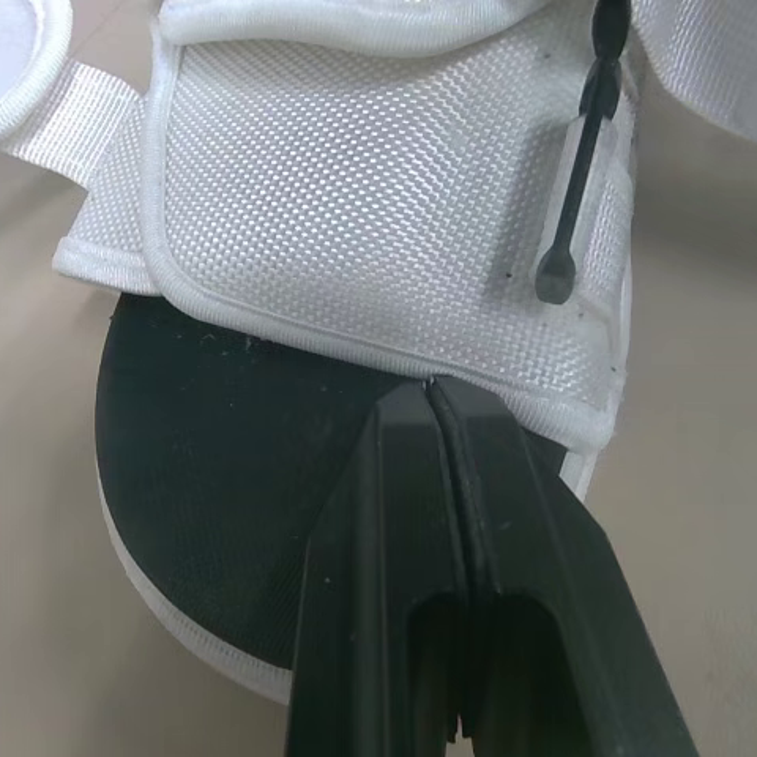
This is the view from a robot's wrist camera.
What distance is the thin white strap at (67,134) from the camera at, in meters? 0.125 m
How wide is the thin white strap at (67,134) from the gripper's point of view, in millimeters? 15 mm
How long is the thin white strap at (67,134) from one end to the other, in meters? 0.023 m
